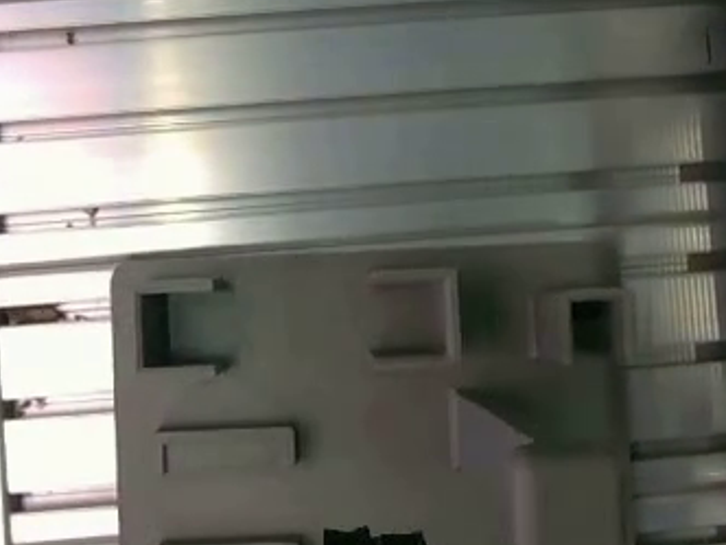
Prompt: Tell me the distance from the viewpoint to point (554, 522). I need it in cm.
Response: Roughly 23.3cm

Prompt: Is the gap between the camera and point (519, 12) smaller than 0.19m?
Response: No

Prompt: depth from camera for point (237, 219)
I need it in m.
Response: Roughly 0.372m

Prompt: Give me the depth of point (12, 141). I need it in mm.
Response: Roughly 366mm

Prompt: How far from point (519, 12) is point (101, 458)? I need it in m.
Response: Roughly 0.266m

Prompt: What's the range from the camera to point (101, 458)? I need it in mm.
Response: Roughly 367mm

